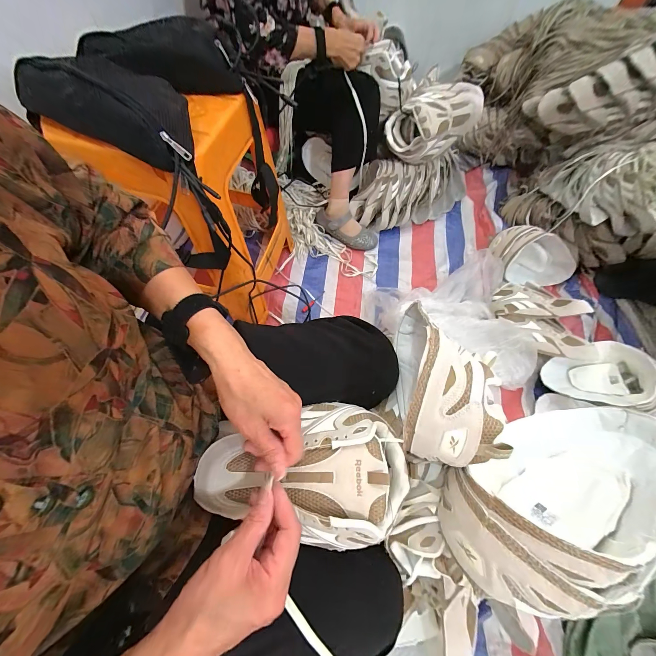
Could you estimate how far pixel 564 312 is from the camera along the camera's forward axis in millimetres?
736

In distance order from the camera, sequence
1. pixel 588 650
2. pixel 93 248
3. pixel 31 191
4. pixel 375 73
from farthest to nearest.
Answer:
pixel 375 73
pixel 588 650
pixel 93 248
pixel 31 191

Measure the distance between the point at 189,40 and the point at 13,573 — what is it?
0.750 meters

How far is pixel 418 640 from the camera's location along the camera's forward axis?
525mm

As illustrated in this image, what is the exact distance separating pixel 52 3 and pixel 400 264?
1.478 metres

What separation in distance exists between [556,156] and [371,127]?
28.74 inches

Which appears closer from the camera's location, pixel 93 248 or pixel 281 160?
pixel 93 248

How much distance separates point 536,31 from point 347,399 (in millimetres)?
1401

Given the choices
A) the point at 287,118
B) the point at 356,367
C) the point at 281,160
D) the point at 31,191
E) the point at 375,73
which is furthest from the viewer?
the point at 281,160

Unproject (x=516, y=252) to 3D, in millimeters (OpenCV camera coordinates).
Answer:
(603, -243, 907)

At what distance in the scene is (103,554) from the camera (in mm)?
231

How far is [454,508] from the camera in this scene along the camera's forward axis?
0.294m

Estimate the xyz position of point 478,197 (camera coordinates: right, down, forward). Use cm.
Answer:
(59.6, -51.6, 112.2)

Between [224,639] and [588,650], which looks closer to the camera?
[224,639]

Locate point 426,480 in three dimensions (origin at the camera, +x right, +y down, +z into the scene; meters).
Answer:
(0.123, 0.190, 0.353)

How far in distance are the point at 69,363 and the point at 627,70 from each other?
52.34 inches

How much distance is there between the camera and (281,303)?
0.880 metres

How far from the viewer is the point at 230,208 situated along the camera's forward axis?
1.858 feet

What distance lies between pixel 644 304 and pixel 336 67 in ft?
4.068

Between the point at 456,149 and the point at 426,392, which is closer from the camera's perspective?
the point at 426,392

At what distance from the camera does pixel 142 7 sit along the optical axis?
859mm

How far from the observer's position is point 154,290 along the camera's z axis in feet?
0.911

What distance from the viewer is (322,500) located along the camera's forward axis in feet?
0.984
